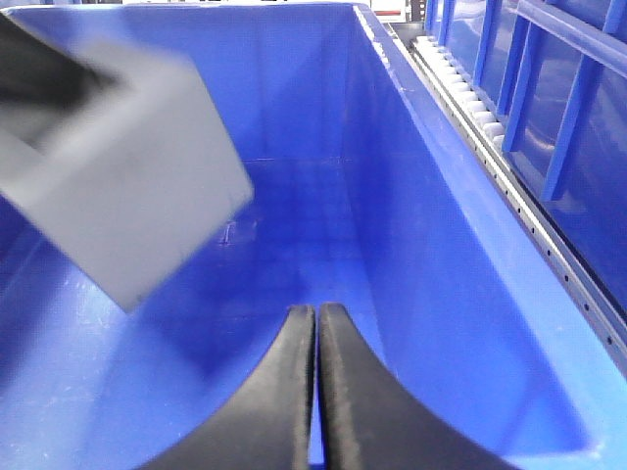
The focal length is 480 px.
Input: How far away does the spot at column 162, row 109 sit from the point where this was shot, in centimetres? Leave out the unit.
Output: 20.6
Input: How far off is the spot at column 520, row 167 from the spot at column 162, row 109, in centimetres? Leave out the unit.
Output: 42.4
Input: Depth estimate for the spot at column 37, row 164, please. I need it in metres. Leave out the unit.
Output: 0.191
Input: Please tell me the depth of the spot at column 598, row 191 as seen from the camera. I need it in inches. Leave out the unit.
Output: 15.5
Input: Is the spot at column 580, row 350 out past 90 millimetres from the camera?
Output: yes
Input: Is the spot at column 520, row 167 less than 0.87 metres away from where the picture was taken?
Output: yes
